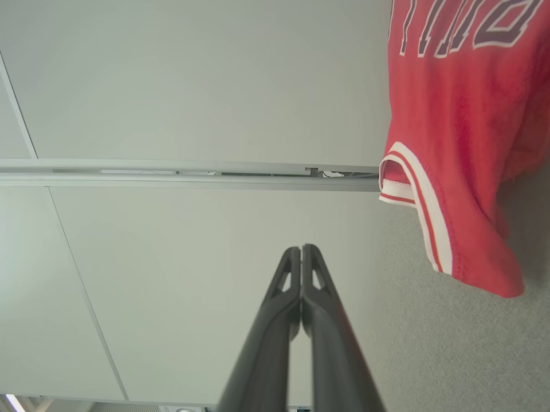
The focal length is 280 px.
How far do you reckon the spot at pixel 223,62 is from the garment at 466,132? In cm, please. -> The distance is about 66.8 centimeters.
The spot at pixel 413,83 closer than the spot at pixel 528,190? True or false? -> false
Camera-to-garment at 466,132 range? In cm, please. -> Its depth is about 16.8 centimeters.
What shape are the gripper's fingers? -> long and tapered, narrowing towards the tips
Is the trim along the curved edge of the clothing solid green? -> No, the trim is white with a red stripe.
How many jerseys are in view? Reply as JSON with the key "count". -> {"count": 1}
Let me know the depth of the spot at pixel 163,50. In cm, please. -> About 70.2 centimeters.
